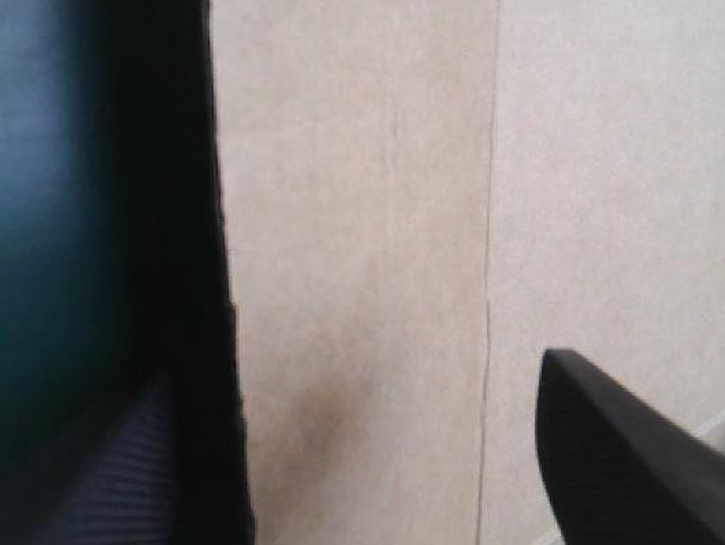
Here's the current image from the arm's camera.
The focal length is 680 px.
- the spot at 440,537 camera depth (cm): 20.9
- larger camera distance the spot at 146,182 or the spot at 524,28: spot at 524,28
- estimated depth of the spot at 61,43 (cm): 11.1
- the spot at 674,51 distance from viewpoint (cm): 23.2
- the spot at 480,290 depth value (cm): 19.5
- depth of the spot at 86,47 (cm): 11.3
